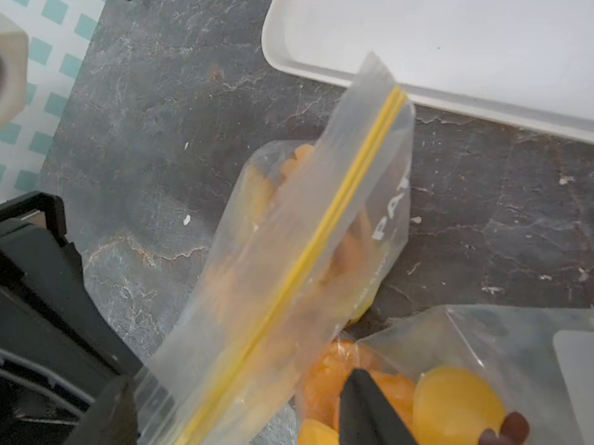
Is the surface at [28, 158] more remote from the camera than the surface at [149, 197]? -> Yes.
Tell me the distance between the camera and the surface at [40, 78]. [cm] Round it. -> 56 cm.
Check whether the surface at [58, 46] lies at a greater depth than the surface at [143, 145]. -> Yes.
